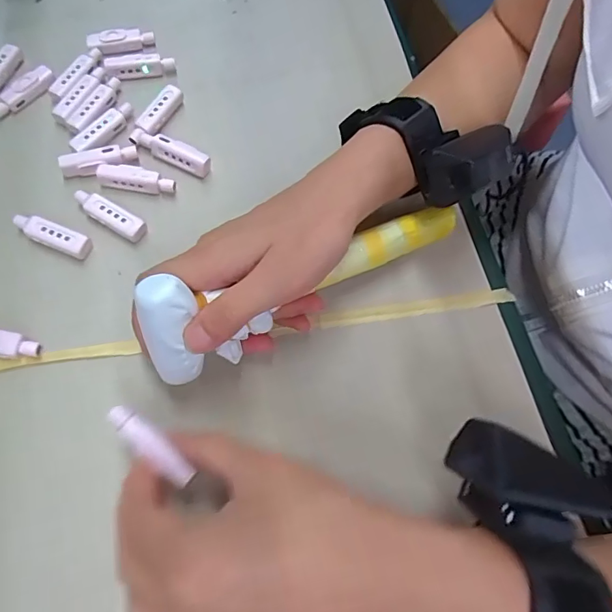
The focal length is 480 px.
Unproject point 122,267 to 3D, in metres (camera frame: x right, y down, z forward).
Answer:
(-0.127, -0.027, 0.310)

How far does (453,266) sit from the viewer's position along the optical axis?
0.331 m

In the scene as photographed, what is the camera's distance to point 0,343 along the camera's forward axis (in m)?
0.273

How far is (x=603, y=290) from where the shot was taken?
31.0 cm

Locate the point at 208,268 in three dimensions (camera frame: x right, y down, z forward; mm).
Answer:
(-52, -20, 244)

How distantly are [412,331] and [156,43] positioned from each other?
31.7 cm

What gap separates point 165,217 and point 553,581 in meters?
0.284

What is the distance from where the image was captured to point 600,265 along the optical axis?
0.310m

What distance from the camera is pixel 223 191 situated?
13.60 inches

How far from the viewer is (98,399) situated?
280 millimetres

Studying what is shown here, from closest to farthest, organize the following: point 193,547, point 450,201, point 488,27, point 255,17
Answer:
point 193,547, point 450,201, point 488,27, point 255,17

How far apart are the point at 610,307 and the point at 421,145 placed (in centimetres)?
14.3

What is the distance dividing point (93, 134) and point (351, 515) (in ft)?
1.000

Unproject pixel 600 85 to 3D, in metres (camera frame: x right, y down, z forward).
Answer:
(0.125, -0.098, 0.222)

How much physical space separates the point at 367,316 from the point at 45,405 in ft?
0.691

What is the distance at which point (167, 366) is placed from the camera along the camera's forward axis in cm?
25.2

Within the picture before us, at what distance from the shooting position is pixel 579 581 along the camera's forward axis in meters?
0.211

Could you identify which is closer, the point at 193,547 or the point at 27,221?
the point at 193,547

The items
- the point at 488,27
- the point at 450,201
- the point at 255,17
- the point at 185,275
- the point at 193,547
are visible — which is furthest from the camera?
the point at 255,17

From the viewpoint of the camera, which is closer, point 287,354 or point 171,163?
point 287,354

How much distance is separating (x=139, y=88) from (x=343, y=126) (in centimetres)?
18.2

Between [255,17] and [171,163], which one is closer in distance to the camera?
[171,163]

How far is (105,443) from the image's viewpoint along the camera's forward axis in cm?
26.3
